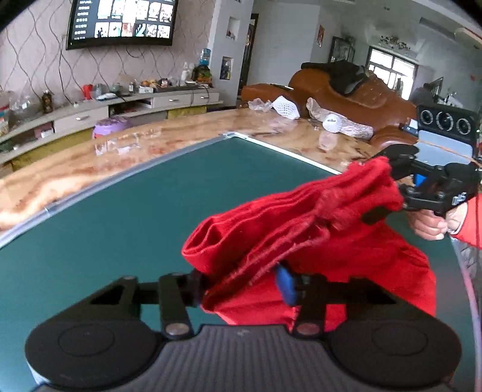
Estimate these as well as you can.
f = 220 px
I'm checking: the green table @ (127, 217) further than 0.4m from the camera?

nope

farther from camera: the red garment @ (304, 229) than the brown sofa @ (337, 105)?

nope

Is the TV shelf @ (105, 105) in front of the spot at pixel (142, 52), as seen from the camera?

yep

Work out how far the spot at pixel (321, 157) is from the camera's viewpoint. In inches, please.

roughly 21.1in

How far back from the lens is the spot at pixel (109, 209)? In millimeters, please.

roughly 232mm

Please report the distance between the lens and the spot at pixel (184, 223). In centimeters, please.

roughly 23.2cm

